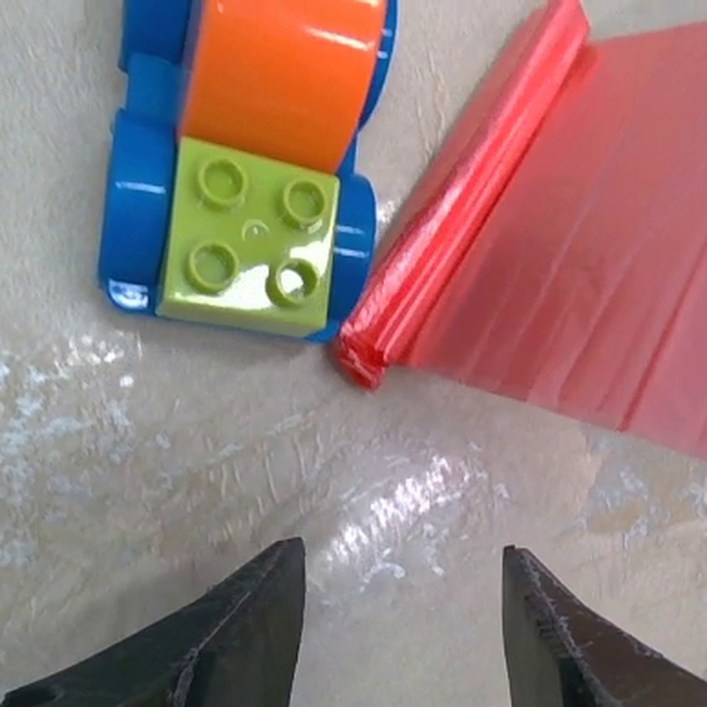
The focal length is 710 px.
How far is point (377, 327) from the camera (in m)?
0.182
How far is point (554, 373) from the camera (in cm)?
15.3
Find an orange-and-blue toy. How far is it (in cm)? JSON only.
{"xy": [236, 196], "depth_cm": 13.4}
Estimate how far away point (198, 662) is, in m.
0.085
